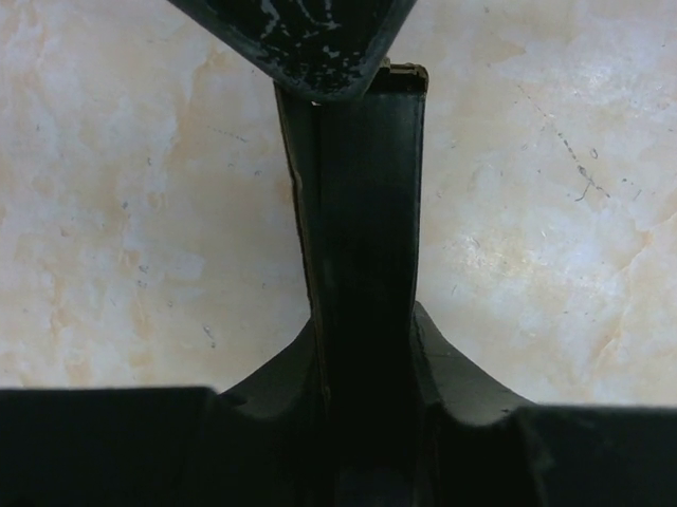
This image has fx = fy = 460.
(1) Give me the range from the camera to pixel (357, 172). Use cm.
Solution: around 9.4 cm
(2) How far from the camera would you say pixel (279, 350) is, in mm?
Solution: around 203 mm
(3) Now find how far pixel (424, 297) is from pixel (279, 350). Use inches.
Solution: around 2.7 in
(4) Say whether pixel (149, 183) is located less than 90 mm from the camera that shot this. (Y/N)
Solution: N
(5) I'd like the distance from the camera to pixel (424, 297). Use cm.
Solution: around 19.0 cm
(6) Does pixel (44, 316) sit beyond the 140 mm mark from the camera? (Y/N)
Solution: Y
